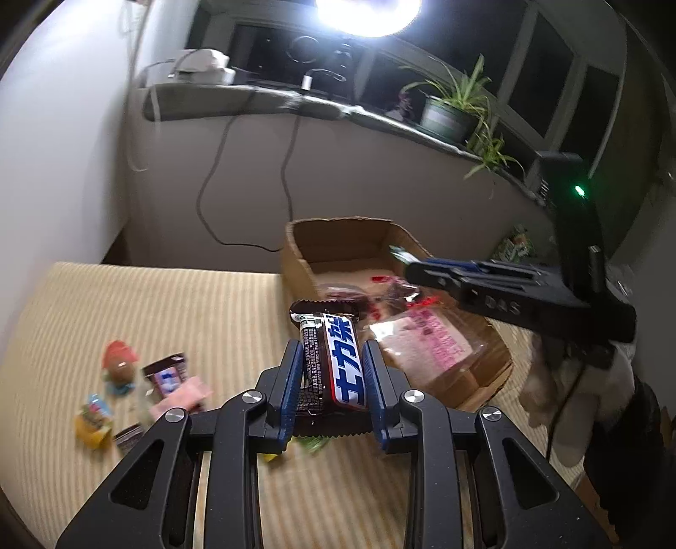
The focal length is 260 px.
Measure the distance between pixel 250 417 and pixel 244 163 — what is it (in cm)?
50.7

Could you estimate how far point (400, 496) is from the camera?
0.152 m

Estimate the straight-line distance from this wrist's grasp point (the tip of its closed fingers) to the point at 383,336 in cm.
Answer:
11.2

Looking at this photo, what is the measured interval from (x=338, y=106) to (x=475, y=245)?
64.6 cm

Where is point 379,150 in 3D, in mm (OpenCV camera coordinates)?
(102, -287, 519)

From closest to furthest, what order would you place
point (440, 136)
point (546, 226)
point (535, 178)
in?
point (440, 136), point (546, 226), point (535, 178)

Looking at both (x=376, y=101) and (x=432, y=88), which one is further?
(x=376, y=101)

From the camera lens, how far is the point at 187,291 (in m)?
0.244

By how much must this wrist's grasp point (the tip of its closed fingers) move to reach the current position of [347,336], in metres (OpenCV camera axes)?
(0.007, -0.008, -0.008)

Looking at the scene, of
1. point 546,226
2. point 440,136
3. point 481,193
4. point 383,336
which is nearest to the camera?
point 383,336

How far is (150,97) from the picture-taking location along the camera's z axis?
314 millimetres

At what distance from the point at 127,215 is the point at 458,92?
909 mm

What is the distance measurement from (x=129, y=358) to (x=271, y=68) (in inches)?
50.45

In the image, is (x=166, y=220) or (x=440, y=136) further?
(x=440, y=136)

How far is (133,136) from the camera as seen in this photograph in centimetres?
35.0

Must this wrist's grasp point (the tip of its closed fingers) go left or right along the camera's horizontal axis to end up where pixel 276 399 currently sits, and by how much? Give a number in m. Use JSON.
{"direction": "left", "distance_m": 0.018}

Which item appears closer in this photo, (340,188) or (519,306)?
(519,306)

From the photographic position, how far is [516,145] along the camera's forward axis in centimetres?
128.3

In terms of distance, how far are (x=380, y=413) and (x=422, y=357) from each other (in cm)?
16.1

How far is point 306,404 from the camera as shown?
10.2 centimetres

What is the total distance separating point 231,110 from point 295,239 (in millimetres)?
329

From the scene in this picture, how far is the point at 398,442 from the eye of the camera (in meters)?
0.066

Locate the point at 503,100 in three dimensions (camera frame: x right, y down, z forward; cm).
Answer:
(104.6, -110.0, 104.4)

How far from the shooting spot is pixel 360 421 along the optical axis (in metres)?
0.103

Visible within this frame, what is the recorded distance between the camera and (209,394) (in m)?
0.179

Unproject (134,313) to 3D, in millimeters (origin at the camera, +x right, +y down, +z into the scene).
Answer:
(-197, 33, 202)

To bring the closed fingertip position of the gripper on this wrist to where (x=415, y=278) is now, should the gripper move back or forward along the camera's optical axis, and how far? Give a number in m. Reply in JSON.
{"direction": "forward", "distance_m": 0.057}
